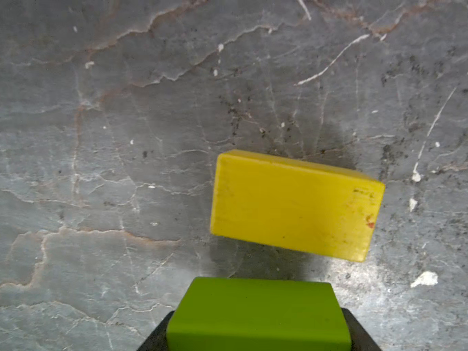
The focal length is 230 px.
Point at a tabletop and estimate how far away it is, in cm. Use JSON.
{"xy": [72, 177], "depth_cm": 12.0}
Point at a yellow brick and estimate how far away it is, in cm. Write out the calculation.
Pixel: (297, 205)
Edge pixels: (214, 189), (376, 220)
Apparent span = √((376 - 214)² + (220 - 189)²) = 165 px
True span ≈ 5.9 cm
Distance = focal length × true span / apparent span = 230 × 5.9 / 165 = 8.2 cm
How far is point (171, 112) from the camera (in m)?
0.11
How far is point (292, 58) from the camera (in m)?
0.10
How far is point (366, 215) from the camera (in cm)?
8.1
